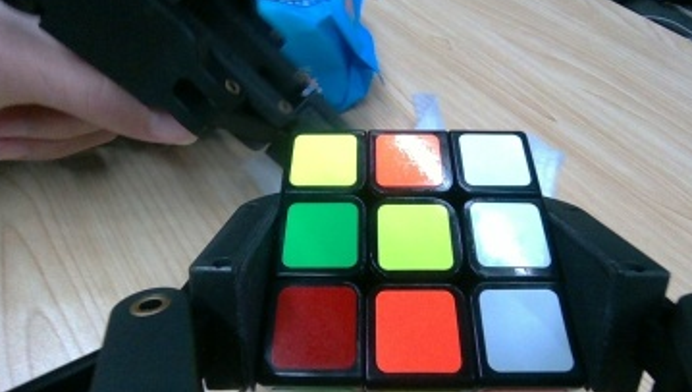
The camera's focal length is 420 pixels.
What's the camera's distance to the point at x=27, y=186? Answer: approximately 205 mm
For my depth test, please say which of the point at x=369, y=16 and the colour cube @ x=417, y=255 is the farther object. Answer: the point at x=369, y=16
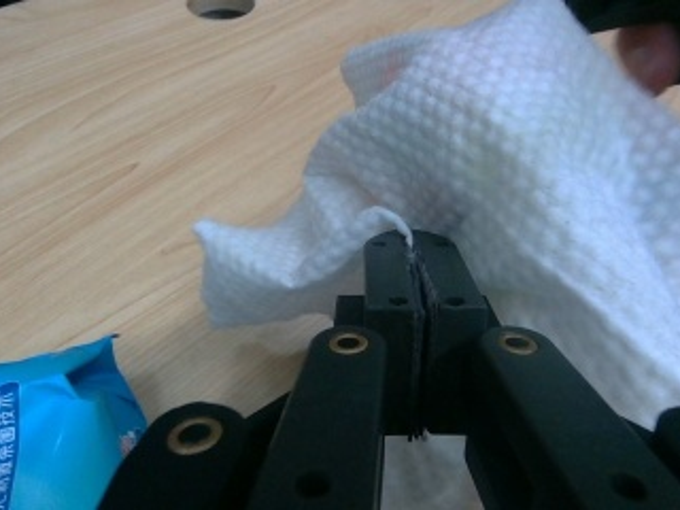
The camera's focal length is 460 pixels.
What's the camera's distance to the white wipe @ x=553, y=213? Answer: approximately 90 mm
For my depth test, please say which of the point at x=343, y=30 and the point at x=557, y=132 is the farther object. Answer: the point at x=343, y=30
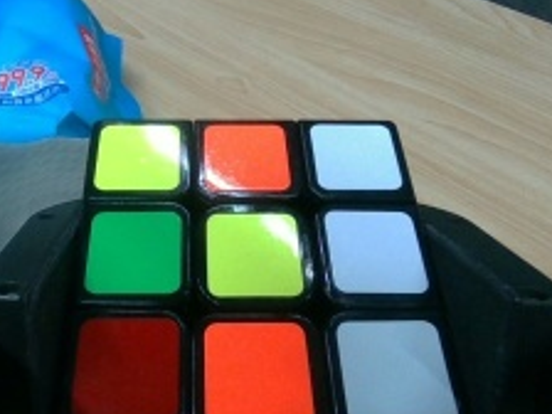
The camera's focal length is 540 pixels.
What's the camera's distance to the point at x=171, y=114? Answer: approximately 287 mm
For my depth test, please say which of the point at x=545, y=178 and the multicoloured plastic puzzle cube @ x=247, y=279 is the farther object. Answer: the point at x=545, y=178
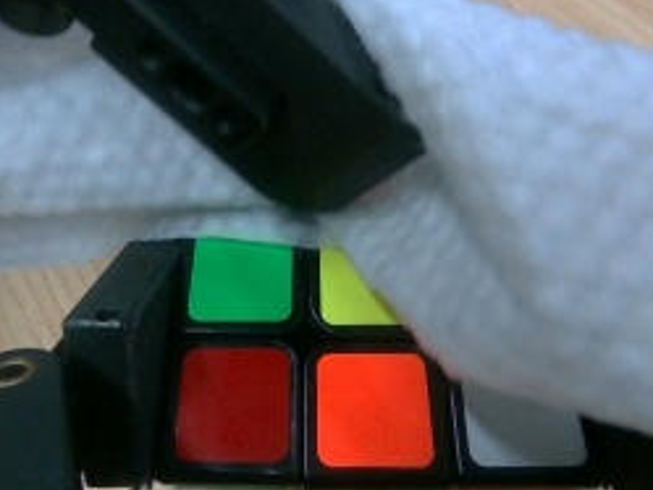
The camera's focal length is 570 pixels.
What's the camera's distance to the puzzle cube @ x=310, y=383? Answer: approximately 77 mm
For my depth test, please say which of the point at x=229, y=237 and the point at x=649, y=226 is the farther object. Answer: the point at x=229, y=237
